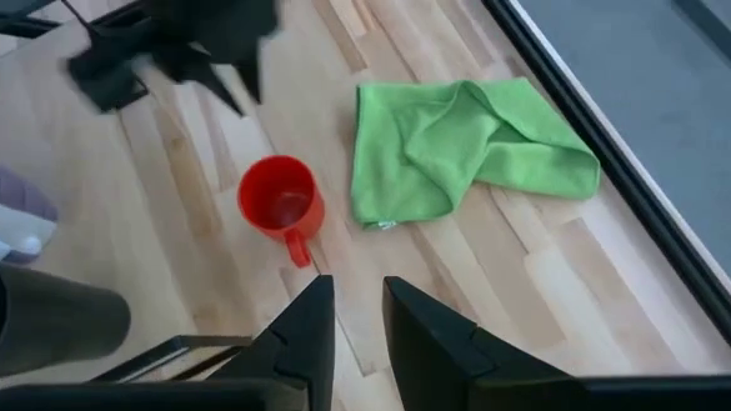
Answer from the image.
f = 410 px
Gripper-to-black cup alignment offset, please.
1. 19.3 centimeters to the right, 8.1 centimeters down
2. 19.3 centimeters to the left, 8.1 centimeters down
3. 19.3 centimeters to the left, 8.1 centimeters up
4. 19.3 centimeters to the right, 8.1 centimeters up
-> 2.
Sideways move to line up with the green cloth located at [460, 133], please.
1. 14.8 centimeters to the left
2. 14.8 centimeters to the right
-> 2.
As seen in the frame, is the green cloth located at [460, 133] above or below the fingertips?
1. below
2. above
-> 2.
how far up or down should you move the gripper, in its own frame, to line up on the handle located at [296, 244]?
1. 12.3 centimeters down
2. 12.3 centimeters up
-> 1.
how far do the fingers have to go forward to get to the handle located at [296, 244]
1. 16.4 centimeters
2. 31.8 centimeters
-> 2.
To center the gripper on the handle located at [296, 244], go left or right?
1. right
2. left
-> 2.
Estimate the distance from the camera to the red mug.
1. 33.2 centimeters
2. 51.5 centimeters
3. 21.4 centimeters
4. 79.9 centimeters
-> 2.
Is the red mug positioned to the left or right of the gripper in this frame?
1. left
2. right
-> 1.
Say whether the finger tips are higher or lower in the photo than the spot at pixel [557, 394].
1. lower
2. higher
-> 2.
